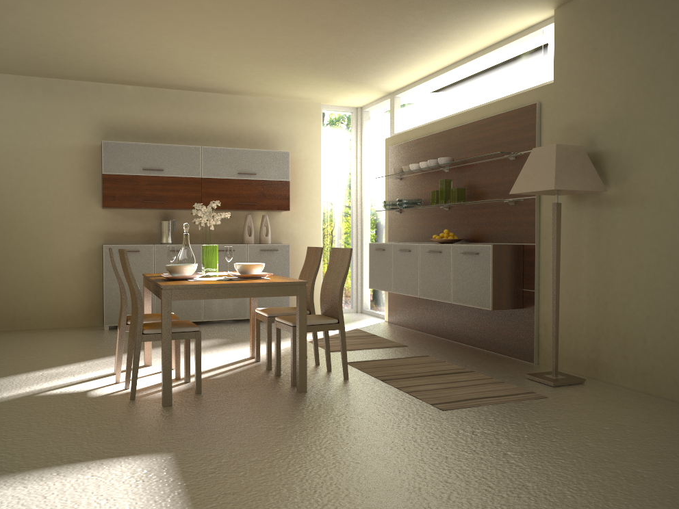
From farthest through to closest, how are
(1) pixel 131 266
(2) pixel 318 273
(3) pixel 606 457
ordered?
(2) pixel 318 273, (1) pixel 131 266, (3) pixel 606 457

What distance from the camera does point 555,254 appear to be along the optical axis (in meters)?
4.60

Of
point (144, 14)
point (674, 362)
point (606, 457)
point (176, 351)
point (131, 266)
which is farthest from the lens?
point (131, 266)

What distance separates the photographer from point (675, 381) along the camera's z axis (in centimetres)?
405

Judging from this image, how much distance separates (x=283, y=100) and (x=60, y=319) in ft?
13.2

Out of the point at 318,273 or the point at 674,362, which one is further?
the point at 318,273

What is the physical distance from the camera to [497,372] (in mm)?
4944

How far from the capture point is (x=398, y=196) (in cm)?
753

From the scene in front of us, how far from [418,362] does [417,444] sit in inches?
84.4

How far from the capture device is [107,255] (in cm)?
718

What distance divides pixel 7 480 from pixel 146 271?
188 inches

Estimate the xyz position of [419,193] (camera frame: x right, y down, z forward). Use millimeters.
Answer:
(926, -703, 7053)

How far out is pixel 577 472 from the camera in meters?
2.83

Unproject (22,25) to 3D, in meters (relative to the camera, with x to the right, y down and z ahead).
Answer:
(-2.83, -2.05, 5.42)

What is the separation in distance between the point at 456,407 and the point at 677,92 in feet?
8.30

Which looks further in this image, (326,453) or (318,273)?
(318,273)

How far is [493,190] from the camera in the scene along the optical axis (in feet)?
18.9

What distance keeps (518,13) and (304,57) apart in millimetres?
2267

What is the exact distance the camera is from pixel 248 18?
525 centimetres

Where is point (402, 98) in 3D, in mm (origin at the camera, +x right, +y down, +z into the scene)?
(798, -1984, 7741)

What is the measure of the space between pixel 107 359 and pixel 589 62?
15.6 ft

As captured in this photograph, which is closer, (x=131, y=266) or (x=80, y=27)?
(x=80, y=27)

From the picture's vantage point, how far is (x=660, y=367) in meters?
4.15
